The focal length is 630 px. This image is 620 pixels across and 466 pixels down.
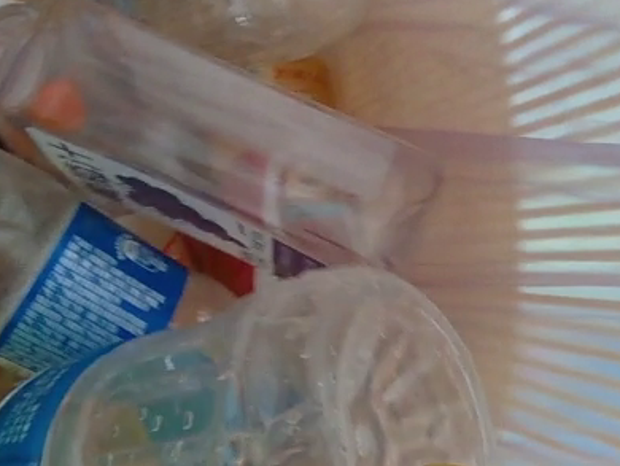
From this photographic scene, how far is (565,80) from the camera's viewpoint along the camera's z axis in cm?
14.6

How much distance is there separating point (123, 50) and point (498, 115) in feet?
0.340

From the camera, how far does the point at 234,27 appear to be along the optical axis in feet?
0.616

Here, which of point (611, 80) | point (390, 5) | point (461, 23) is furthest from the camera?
point (390, 5)

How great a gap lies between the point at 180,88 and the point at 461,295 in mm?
101

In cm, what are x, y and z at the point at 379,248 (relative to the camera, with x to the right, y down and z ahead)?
(1.6, 0.4, 14.7)

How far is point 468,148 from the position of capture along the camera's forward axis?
18.3 cm

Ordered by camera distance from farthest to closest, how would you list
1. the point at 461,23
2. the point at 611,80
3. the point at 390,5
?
the point at 390,5, the point at 461,23, the point at 611,80

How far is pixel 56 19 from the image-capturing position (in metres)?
0.179

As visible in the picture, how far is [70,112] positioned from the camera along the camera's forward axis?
17.5 cm

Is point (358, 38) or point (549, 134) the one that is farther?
point (358, 38)

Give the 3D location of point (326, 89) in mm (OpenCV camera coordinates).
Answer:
(7, -57, 255)

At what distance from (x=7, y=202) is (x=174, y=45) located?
6.9 cm

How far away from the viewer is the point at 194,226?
189 mm

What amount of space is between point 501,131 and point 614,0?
0.045m

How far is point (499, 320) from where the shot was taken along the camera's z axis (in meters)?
0.176

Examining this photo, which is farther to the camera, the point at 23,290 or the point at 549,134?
the point at 23,290

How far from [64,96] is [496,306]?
135 millimetres

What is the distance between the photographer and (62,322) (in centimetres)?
18.2

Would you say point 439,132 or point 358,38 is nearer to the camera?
point 439,132

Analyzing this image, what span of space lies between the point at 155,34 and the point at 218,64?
2.2 cm

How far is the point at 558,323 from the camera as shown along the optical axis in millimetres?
158

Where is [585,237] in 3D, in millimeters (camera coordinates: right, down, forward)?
(64, 1, 146)
